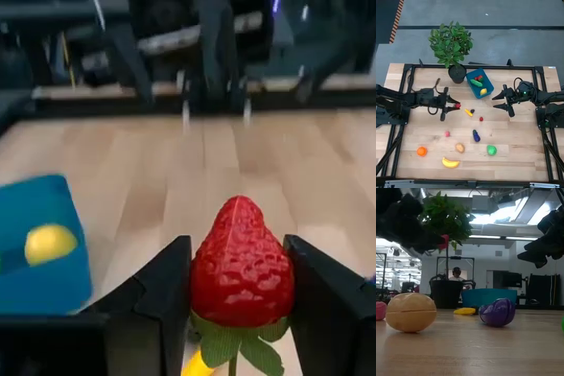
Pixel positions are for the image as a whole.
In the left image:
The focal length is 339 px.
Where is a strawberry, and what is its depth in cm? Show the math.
Location: (241, 264)
Edge pixels: (242, 195), (242, 354)
Size in the image = 354 - 195 = 159 px
Real size ≈ 4.3 cm
Distance from the camera = focal length · real size / size in the image = 339 · 4.3 / 159 = 9.2 cm
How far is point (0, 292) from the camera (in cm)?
23.0
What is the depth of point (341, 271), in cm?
7.8
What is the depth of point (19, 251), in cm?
33.1
